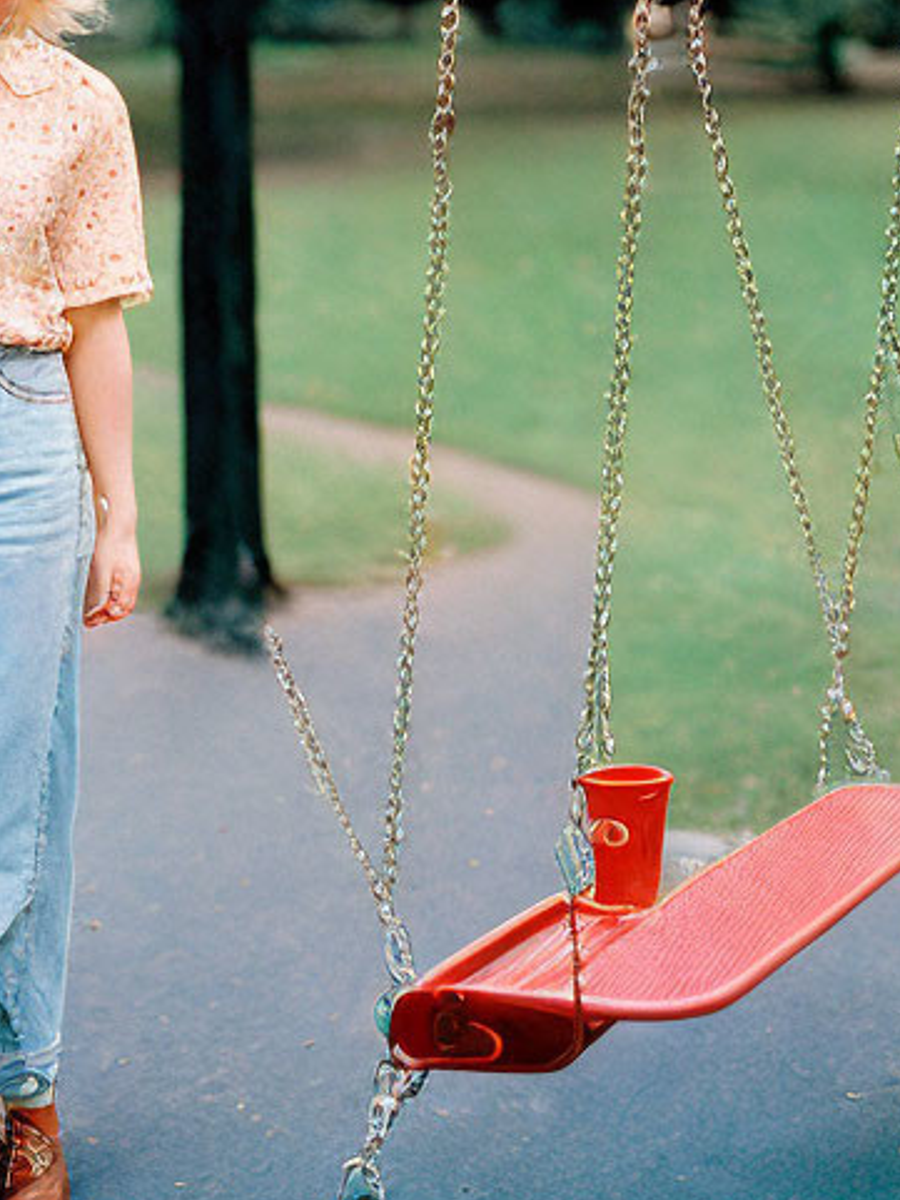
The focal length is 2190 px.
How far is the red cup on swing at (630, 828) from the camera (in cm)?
280.1
